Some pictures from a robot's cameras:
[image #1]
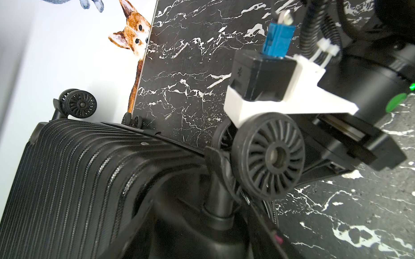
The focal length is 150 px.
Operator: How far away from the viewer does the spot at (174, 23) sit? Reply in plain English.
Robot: I'd estimate 432 mm.
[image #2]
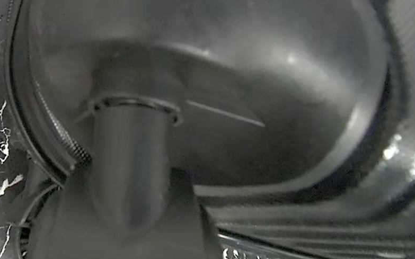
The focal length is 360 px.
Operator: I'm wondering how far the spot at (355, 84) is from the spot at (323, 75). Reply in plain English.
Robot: That's roughly 9 mm.
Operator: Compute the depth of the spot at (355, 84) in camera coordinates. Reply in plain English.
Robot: Roughly 82 mm.
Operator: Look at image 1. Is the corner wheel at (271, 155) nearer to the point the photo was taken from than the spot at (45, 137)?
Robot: Yes.
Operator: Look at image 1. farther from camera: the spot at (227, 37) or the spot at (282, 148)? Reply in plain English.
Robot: the spot at (227, 37)
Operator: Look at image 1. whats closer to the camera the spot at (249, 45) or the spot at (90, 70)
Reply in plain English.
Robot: The spot at (249, 45), I think.
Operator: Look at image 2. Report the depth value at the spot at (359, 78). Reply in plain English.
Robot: Looks like 83 mm.
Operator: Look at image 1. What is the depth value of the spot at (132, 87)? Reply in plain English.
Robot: I'd estimate 488 mm.
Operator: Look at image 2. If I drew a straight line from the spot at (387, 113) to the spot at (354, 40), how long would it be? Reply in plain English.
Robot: approx 18 mm
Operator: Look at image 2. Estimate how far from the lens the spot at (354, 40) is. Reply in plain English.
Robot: Maybe 81 mm.
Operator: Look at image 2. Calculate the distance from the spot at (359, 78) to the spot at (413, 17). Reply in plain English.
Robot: It comes to 18 mm.
